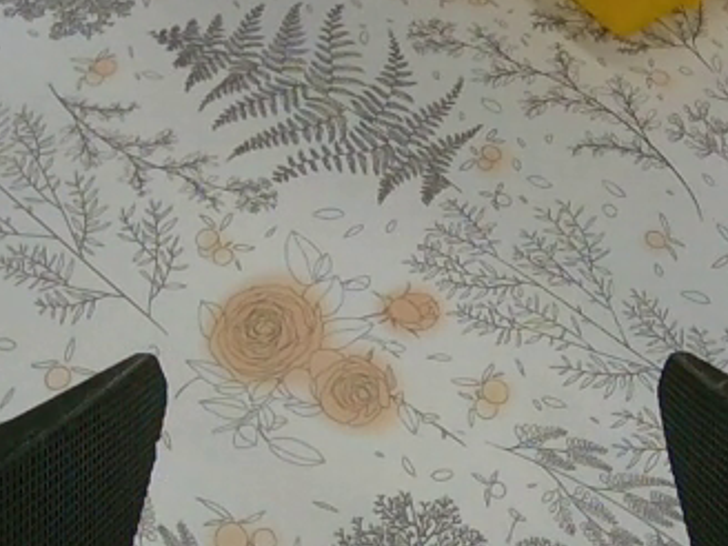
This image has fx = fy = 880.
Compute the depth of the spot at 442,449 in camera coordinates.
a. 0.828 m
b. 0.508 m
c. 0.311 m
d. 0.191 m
c

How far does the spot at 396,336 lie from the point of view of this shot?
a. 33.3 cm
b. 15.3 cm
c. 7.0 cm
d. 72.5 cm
a

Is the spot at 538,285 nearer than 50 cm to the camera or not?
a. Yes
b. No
a

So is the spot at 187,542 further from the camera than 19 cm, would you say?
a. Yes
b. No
a

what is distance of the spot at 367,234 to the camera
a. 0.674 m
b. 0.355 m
b

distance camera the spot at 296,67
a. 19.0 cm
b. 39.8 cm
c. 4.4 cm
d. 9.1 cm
b

